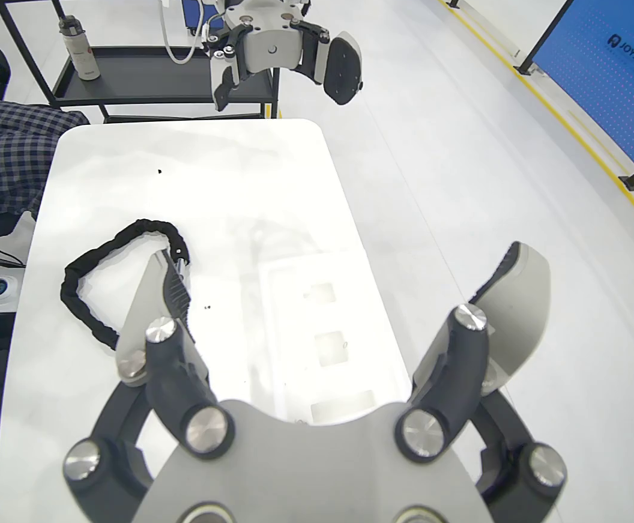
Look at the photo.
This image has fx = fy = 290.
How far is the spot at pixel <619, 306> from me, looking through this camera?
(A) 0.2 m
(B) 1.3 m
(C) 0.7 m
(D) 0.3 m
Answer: B
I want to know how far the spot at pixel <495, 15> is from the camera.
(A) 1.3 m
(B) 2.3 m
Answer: B
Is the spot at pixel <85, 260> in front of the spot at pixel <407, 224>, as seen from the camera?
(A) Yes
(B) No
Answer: A
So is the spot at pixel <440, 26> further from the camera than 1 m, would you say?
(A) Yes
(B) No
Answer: A
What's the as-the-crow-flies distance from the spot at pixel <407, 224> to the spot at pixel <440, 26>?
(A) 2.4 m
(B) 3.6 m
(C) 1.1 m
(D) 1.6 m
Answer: A
